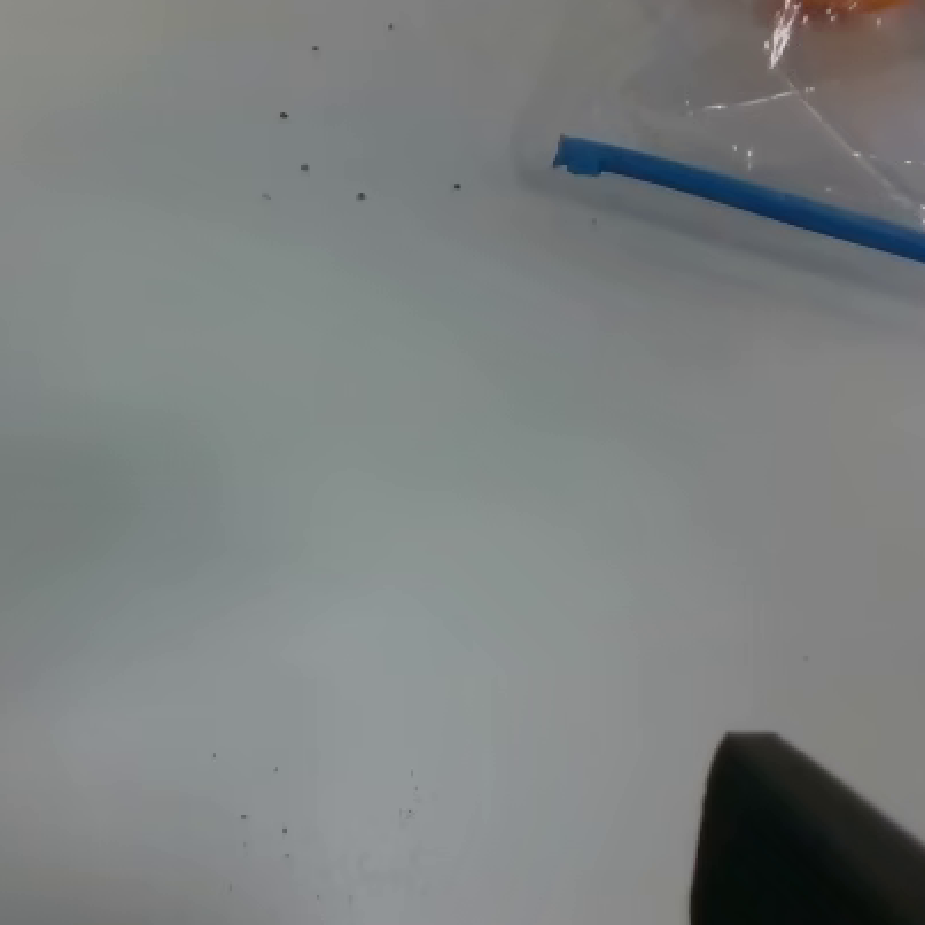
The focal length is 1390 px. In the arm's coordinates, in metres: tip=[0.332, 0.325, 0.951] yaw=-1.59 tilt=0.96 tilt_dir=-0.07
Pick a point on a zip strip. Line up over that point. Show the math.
Zip strip: pixel (772, 203)
Where the gripper would land: below the picture
Gap right in the picture ≈ 0.171 m
Gap up in the picture ≈ 0.289 m
Picture right, in the arm's axes = (cos(yaw), sin(yaw)) = (cos(-1.59), sin(-1.59)) = (-0.019, -1.000)
Picture up, in the arm's axes = (-sin(yaw), cos(yaw)) = (1.000, -0.019)
Move = gap right × picture right + gap up × picture up = 0.171 × (-0.019, -1.000) + 0.289 × (1.000, -0.019) = (0.286, -0.176) m
Goal = tip + move = (0.332, 0.325) + (0.286, -0.176) = (0.618, 0.149) m
Distance to move = √(0.286² + (-0.176)²) = 0.336 m
Already lined up (within 0.02 m)? 0.336 ≥ 0.02, so no
